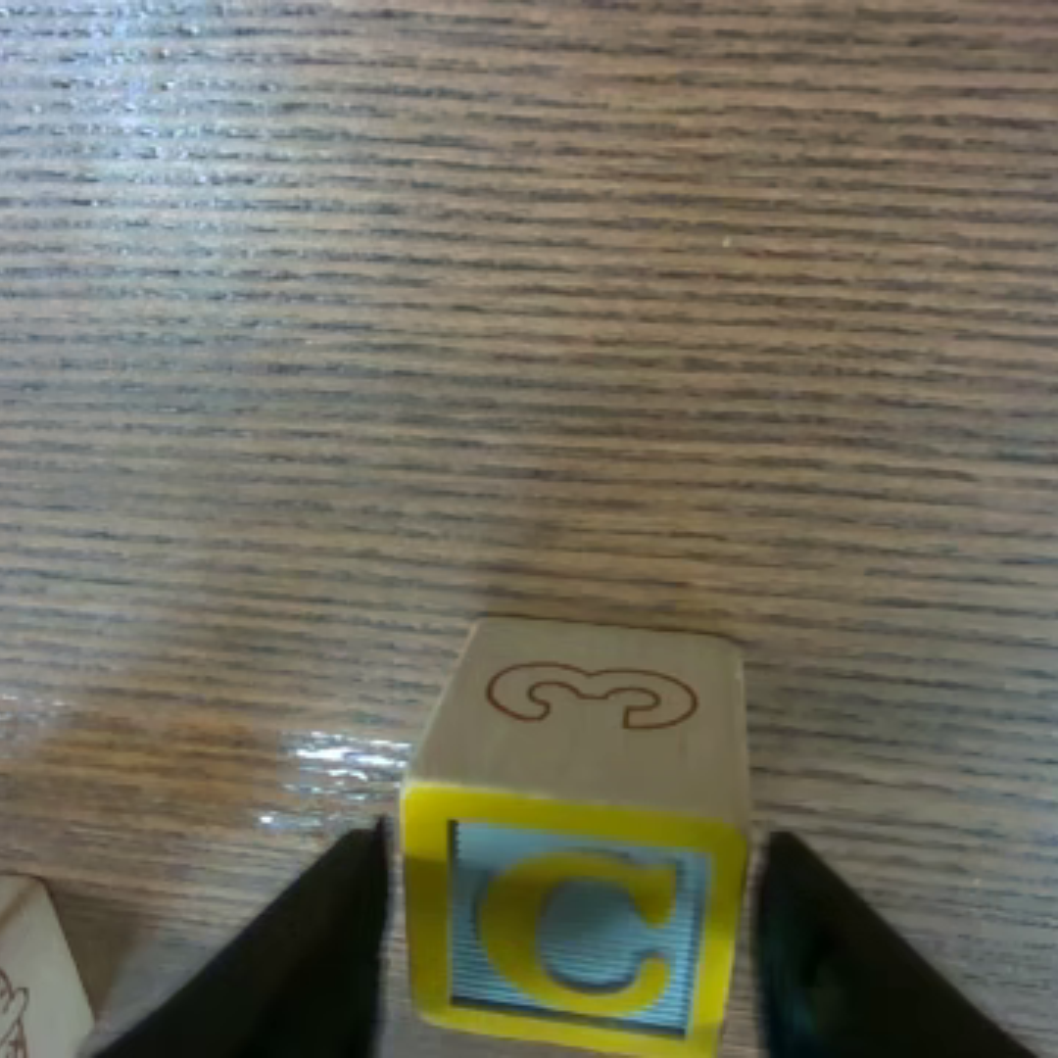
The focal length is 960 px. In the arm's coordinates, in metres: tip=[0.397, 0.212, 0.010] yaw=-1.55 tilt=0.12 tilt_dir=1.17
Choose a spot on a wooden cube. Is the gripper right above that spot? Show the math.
Wooden cube: pixel (577, 792)
Where the gripper would land: (571, 876)
Offset right in the image ≈ 0.002 m
Offset up in the image ≈ 0.017 m
Image right, in the arm's axes = (cos(yaw), sin(yaw)) = (cos(-1.55), sin(-1.55)) = (0.021, -1.000)
Image up, in the arm's axes = (-sin(yaw), cos(yaw)) = (1.000, 0.021)
Move = offset right × image right + offset up × image up = 0.002 × (0.021, -1.000) + 0.017 × (1.000, 0.021) = (0.017, -0.002) m
Goal = tip + move = (0.397, 0.212) + (0.017, -0.002) = (0.414, 0.210) m
Length of the move = √(0.017² + (-0.002)²) = 0.017 m
Lined up (within 0.02 m)? 0.017 < 0.02, so yes
